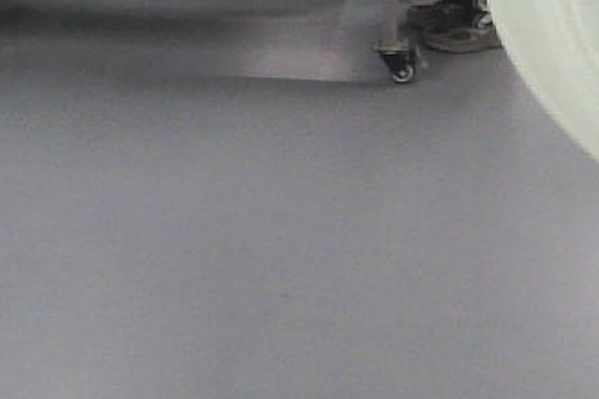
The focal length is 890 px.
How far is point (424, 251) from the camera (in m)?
1.65
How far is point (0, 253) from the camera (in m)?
1.68
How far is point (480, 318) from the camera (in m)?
1.48
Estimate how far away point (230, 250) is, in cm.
169.2
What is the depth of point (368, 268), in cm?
160.8
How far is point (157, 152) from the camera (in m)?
2.05
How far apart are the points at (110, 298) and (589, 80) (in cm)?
141.7
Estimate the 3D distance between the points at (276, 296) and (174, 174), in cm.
49.8
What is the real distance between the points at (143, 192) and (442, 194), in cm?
63.1
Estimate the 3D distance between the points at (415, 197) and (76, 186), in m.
0.72
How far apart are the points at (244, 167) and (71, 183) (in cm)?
37.6
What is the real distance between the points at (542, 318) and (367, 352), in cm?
30.1
